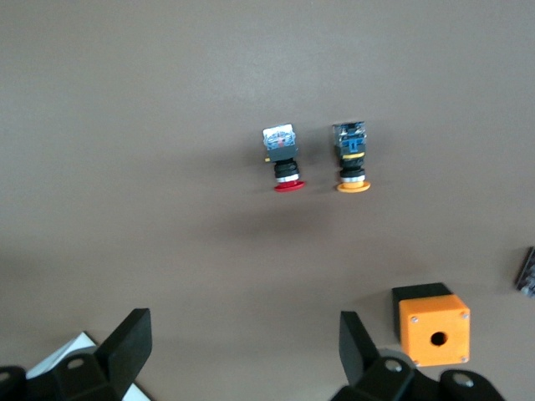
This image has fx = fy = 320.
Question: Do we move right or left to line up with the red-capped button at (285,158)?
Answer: Right.

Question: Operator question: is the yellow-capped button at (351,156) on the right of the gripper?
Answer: Yes.

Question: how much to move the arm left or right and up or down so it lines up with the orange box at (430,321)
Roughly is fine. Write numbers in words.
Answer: Right two hundred seven millimetres; down one hundred eleven millimetres.

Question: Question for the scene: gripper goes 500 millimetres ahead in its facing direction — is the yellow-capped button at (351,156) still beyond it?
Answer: No.

